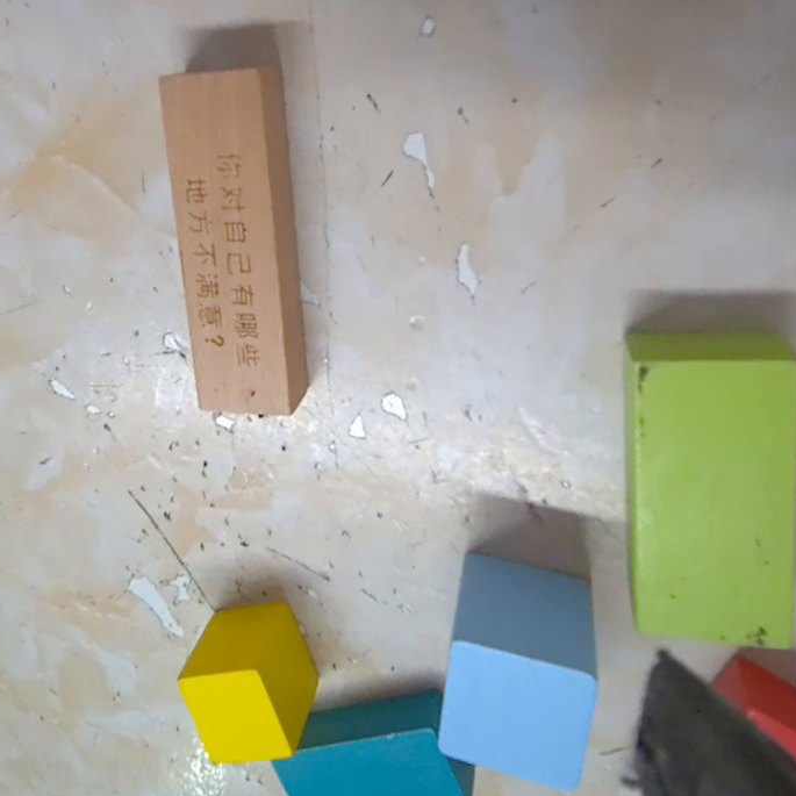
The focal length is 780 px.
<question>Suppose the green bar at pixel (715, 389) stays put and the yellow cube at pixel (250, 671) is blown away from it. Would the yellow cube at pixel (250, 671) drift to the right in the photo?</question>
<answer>No</answer>
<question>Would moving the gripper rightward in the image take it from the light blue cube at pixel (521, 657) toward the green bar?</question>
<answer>Yes</answer>
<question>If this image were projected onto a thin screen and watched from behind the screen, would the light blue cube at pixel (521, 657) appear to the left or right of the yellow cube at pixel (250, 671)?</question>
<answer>Left</answer>
